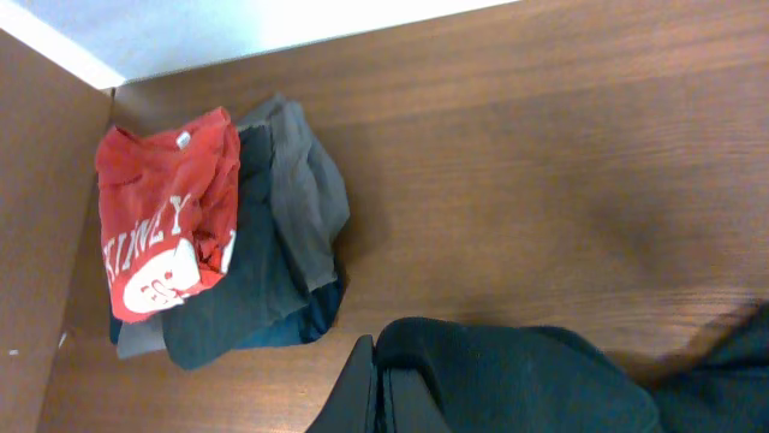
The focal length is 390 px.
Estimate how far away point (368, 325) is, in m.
0.439
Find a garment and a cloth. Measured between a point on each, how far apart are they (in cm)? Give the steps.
Garment: at (415, 395), depth ≈ 6.5 cm
Cloth: at (166, 172), depth ≈ 39.8 cm
Difference across the image ≈ 24.2 cm
Depth difference = 39.8 − 6.5 = 33.3 cm
Straight-line distance = √(difference across the image² + depth difference²) = √(24.2² + 33.3²) = 41.2 cm
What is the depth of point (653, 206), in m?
0.398
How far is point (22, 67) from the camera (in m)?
0.539
